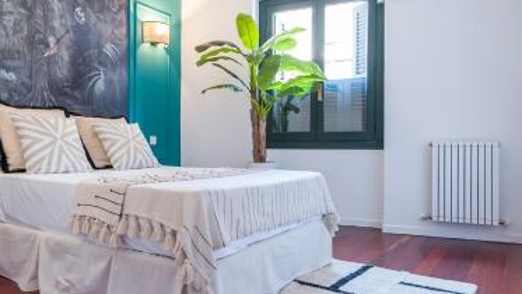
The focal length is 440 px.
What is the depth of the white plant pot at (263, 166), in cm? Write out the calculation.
Opposite edges: (247, 166), (276, 164)
Actual size: about 25.5 cm
Apparent size = sqrt((276 - 247)^2 + (166 - 164)^2) = 29 px
Depth = focal length * actual size / apparent size = 440 * 25.5 / 29 = 386.9 cm
